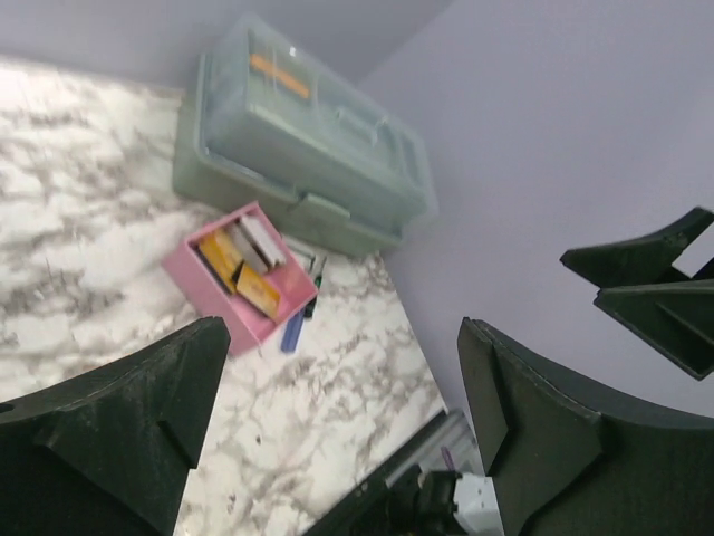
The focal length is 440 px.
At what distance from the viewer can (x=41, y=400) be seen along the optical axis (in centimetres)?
7.9

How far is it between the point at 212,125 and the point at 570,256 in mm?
461

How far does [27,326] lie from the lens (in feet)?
1.51

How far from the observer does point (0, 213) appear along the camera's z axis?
1.579ft

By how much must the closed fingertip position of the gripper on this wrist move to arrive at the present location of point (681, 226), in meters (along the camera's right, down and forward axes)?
(0.278, -0.059, 0.217)

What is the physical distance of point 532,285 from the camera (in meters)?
0.83

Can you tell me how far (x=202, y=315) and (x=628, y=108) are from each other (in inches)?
28.92

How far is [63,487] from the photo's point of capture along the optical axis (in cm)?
6.8

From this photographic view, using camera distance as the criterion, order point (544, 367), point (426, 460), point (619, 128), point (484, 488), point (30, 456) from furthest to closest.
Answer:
point (426, 460)
point (619, 128)
point (484, 488)
point (544, 367)
point (30, 456)

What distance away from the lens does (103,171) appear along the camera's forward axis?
586 millimetres

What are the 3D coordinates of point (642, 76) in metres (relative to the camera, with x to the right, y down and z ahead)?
(0.444, -0.310, 0.682)

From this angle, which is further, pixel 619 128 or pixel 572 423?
pixel 619 128

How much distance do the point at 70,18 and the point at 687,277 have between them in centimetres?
74.0

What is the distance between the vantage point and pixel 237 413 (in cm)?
59.4

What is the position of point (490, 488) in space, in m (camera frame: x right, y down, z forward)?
(0.183, 0.303, 0.613)

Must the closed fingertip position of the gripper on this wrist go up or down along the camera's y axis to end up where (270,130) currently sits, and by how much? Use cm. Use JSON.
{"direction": "up", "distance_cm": 20.4}

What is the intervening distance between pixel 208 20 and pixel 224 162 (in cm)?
23.0

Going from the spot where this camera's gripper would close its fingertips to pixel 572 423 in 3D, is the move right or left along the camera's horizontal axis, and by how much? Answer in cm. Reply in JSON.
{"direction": "right", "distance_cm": 4.2}

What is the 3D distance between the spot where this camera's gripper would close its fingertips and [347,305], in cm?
69.3

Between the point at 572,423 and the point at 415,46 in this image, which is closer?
the point at 572,423

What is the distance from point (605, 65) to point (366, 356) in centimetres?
64.2

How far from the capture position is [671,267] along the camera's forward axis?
37.2 cm

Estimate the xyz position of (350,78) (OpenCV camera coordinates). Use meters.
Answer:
(-0.021, -0.420, 0.942)

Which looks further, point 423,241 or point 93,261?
point 423,241

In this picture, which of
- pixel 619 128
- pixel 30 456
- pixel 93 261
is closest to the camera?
pixel 30 456

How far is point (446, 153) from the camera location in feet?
2.90

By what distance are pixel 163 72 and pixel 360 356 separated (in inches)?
22.98
